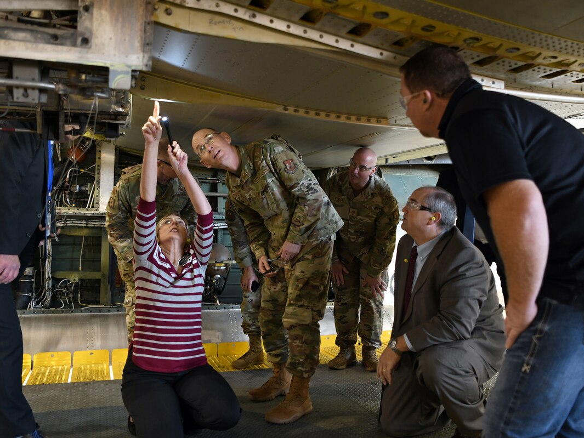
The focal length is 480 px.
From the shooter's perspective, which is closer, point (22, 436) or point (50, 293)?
point (22, 436)

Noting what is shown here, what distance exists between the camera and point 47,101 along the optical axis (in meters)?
2.52

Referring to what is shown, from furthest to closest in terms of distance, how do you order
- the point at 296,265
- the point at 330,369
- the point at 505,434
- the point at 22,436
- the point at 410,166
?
the point at 410,166 → the point at 330,369 → the point at 296,265 → the point at 22,436 → the point at 505,434

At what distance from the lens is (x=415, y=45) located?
2804 mm

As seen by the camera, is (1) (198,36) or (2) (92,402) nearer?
(1) (198,36)

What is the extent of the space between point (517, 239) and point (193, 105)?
3.10m

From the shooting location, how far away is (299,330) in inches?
129

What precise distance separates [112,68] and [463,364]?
237 cm

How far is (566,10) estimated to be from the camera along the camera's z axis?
2339 mm

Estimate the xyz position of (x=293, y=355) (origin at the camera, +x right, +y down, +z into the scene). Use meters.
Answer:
(0.01, 0.92, 3.26)

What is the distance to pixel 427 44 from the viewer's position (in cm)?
279

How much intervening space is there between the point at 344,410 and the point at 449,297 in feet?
4.05

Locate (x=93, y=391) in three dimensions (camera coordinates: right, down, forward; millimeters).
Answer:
(-1510, 1311, 3722)

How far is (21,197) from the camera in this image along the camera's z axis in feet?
9.06

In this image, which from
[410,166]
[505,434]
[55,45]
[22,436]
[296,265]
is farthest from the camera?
[410,166]

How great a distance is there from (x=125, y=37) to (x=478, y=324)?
97.3 inches

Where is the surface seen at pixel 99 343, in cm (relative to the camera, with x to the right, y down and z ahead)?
(-202, 131, 515)

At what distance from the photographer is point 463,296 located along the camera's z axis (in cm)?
269

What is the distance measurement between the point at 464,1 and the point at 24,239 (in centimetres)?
265

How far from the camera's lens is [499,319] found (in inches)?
116

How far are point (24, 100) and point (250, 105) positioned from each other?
1.80 meters

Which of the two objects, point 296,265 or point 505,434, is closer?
point 505,434

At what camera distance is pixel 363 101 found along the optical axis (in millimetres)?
3753
